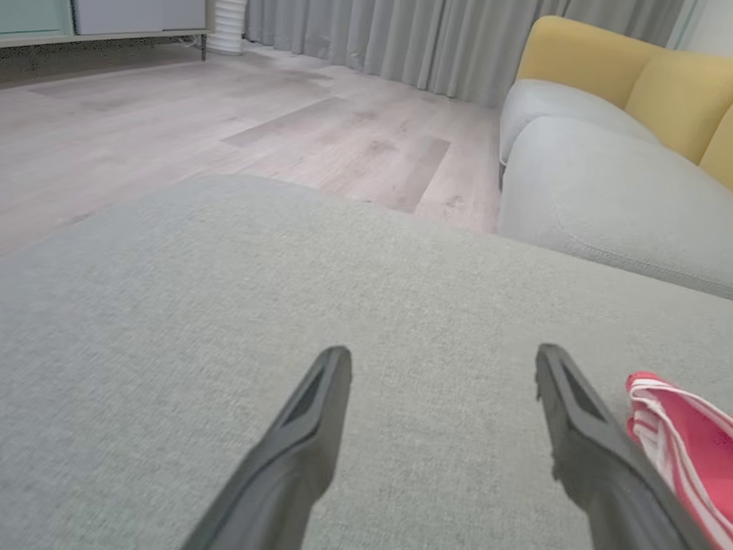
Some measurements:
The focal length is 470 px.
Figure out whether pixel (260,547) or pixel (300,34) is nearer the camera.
pixel (260,547)
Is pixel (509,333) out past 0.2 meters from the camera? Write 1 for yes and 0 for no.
1
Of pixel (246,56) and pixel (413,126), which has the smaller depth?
pixel (413,126)
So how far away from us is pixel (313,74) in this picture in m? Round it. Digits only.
3.2
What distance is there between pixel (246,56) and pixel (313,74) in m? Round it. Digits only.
0.5
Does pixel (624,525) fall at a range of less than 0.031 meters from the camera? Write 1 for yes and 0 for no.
0
